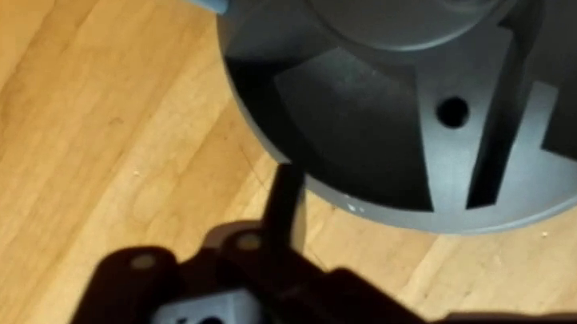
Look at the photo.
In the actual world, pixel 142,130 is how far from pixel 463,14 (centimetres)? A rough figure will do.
19 cm
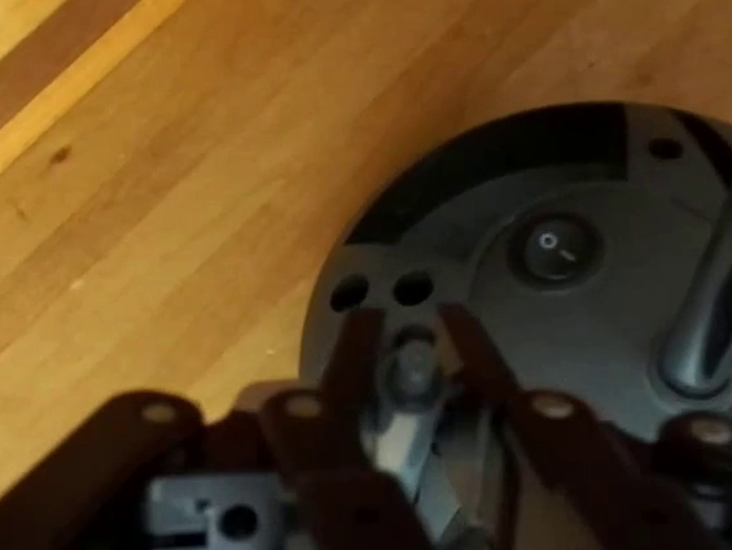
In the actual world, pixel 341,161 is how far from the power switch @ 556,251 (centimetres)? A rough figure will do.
14 cm
